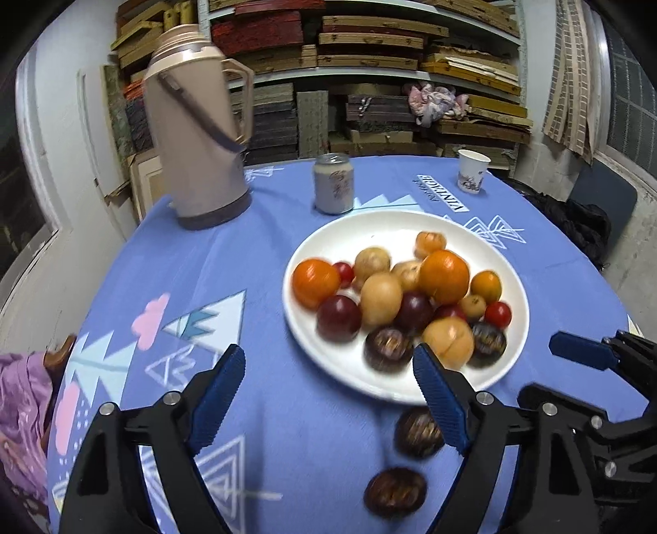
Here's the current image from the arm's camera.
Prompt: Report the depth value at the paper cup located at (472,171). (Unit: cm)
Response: The camera is 42.6 centimeters from the paper cup located at (472,171).

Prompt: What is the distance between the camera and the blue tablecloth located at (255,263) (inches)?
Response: Roughly 12.6 inches.

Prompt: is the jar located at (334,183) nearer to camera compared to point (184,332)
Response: Nope

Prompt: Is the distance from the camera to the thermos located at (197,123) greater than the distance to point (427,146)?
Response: Nope

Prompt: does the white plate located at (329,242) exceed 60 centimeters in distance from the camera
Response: Nope

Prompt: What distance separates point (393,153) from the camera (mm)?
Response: Roughly 1261 millimeters from the viewpoint.

